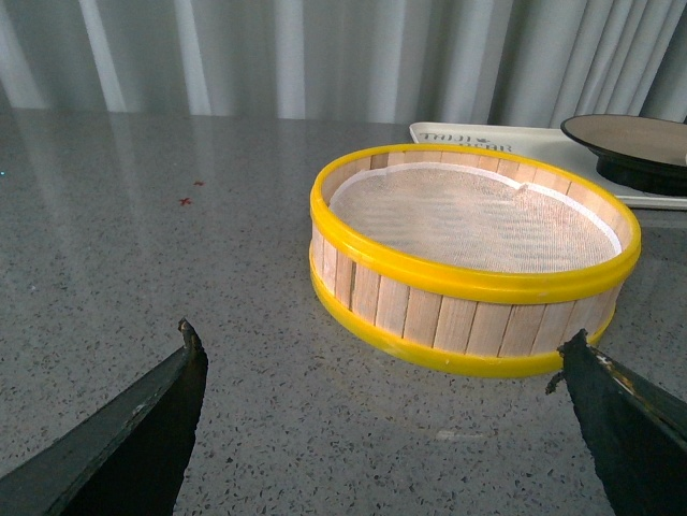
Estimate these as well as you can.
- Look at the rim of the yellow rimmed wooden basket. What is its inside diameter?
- 209 mm.
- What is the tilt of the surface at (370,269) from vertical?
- 3 deg.
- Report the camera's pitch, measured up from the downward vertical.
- 60 deg.
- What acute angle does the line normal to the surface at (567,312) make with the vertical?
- 89 deg.
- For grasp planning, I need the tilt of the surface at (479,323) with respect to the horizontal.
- 87 deg.
